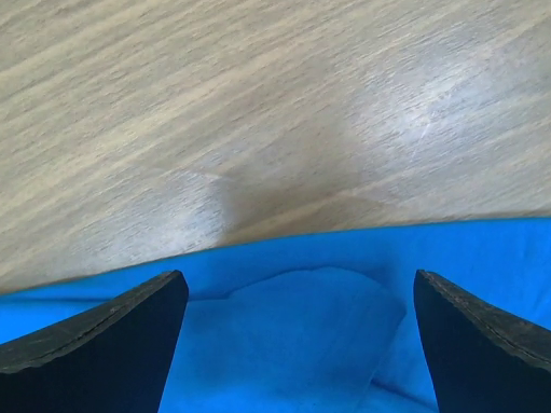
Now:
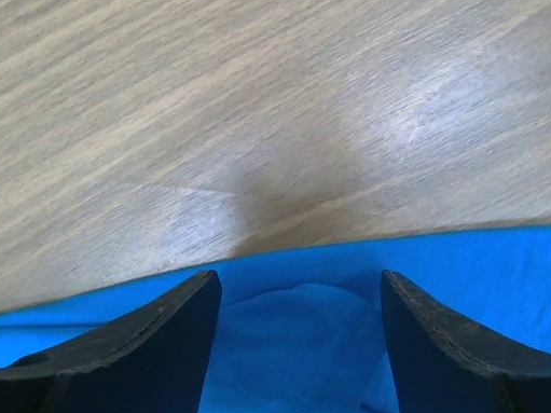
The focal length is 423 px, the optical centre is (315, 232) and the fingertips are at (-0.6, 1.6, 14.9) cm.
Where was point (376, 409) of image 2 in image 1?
[386, 383]
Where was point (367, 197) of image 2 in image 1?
[381, 187]
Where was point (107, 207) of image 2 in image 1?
[137, 191]
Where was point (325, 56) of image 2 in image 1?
[346, 55]
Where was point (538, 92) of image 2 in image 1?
[541, 94]
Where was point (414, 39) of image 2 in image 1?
[429, 41]
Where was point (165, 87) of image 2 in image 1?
[196, 80]
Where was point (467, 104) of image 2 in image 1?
[476, 103]
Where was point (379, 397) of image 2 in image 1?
[388, 372]
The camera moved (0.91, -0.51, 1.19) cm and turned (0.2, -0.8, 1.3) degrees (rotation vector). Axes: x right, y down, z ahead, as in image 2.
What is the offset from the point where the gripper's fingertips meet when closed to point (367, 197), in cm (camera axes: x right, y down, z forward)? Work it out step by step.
Match in image 1: (381, 187)
Lens distortion: small
Corrected for the turn = (381, 187) rotated by (-0.2, 0.8, -1.3) degrees = (386, 187)
Parallax in x = 386 - 367 = 19 px
Pixels from centre = 386 - 315 = 71 px
Depth = (focal length * move right - pixels from centre * move ahead) / parallax = (423 * 0.91 - 71 * 1.19) / 19 = (384.93 - 84.49) / 19 = 300.44 / 19 = 15.8 cm
Right of the camera = (x - centre x) * depth / focal length = (367 - 315) * 15.8 / 423 = 1.9 cm
Down from the camera = (y - centre y) * depth / focal length = (197 - 232) * 15.8 / 423 = -1.3 cm
Offset = (right, down, depth) - fingertips = (1.9, -1.3, 15.8) - (-0.6, 1.6, 14.9) = (2.5, -2.9, 0.9) cm
Would closing now pinch that exact spot? no
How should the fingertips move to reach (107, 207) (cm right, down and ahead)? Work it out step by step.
Match in image 1: (137, 191)
Lens distortion: small
Corrected for the turn = (137, 191) rotated by (-0.2, 0.8, -1.3) degrees = (143, 197)
Parallax in x = 143 - 107 = 36 px
Pixels from centre = 143 - 315 = -172 px
Depth = (focal length * move right - pixels from centre * move ahead) / parallax = (423 * 0.91 - (-172) * 1.19) / 36 = (384.93 - (-204.68)) / 36 = 589.61 / 36 = 16.4 cm
Right of the camera = (x - centre x) * depth / focal length = (107 - 315) * 16.4 / 423 = -8.1 cm
Down from the camera = (y - centre y) * depth / focal length = (207 - 232) * 16.4 / 423 = -1.0 cm
Offset = (right, down, depth) - fingertips = (-8.1, -1.0, 16.4) - (-0.6, 1.6, 14.9) = (-7.5, -2.6, 1.5) cm
Would closing now pinch that exact spot? no
